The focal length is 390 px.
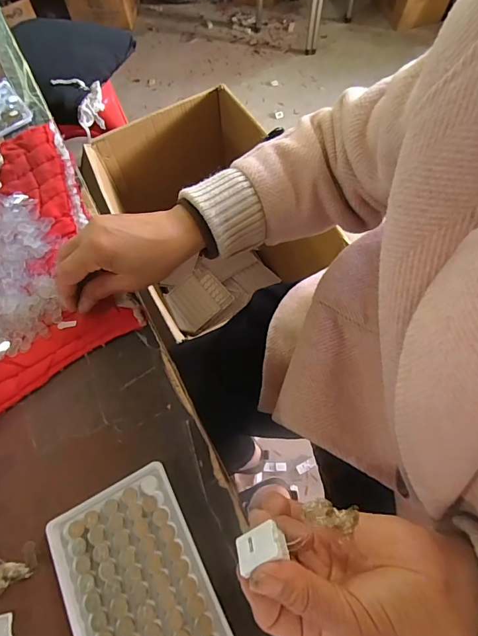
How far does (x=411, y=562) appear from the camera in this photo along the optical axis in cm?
24.1

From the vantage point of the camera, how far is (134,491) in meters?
0.308

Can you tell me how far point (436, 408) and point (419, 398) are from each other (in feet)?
0.036

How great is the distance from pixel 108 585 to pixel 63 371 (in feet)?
0.541

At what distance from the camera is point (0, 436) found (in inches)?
13.05

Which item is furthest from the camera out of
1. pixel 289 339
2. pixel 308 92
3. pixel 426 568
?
pixel 308 92

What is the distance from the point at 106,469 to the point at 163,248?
0.605ft

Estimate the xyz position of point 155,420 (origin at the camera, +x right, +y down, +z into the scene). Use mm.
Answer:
(-72, 83, 334)

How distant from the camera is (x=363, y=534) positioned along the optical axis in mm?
260

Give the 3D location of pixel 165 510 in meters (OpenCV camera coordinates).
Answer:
(-0.057, 0.141, 0.304)

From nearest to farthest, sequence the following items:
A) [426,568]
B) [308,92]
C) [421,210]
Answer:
[421,210], [426,568], [308,92]

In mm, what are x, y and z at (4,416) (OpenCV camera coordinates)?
(-206, 84, 335)

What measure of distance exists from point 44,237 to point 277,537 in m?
0.344

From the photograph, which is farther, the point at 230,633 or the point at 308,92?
the point at 308,92

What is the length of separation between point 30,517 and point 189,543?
0.417 feet

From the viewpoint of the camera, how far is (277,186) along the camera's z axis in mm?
335

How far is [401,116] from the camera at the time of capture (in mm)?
260

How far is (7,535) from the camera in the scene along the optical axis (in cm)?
30.7

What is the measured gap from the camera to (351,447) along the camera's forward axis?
0.377m

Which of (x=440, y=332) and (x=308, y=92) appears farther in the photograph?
(x=308, y=92)

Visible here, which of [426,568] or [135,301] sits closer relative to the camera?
[426,568]

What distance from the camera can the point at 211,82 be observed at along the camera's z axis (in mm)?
1492

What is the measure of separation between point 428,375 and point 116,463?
9.52 inches
